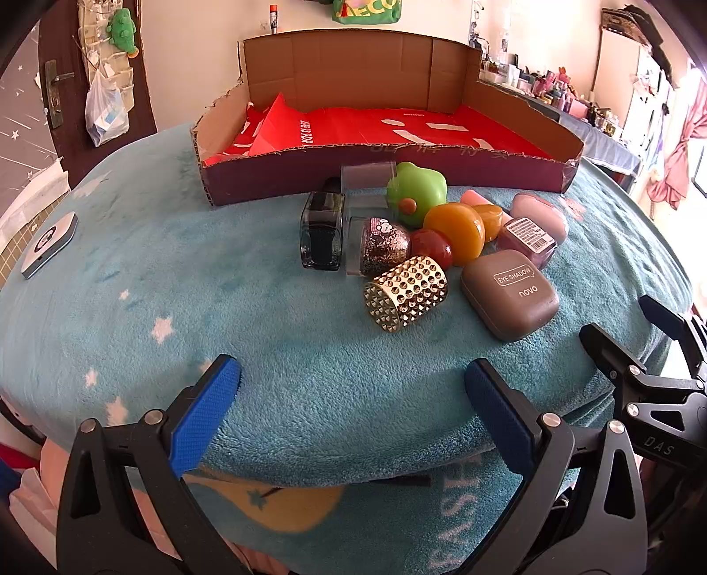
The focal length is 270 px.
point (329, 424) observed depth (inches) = 3.6
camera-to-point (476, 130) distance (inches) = 12.9
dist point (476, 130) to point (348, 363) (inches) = 15.2
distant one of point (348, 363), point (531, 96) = point (531, 96)
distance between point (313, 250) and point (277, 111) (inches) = 9.9
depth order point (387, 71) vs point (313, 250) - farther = point (387, 71)
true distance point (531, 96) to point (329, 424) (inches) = 72.3
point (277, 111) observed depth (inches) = 10.9
